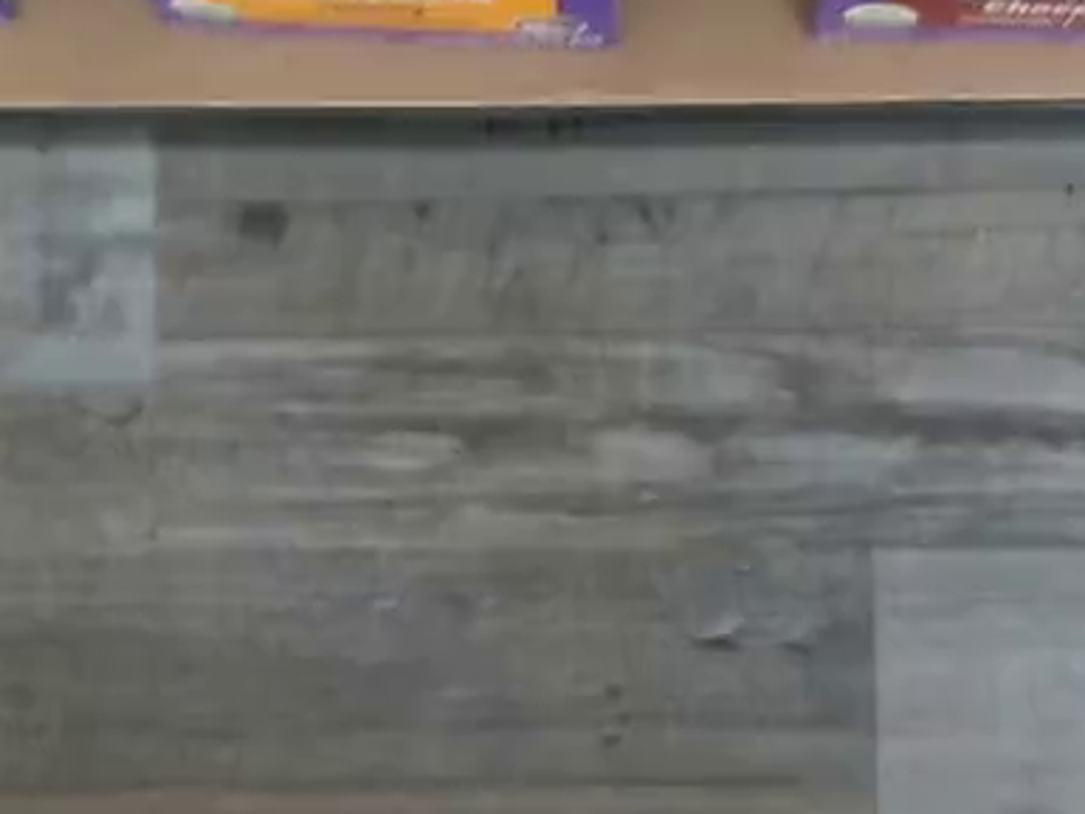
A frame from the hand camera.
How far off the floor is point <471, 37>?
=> 8.2 cm
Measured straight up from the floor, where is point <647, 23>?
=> 6.8 cm
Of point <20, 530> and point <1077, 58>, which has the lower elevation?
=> point <20, 530>
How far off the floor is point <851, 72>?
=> 6.8 cm
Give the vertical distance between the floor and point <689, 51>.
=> 6.8 cm
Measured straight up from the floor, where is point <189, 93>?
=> 6.9 cm
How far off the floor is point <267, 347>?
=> 0.0 cm
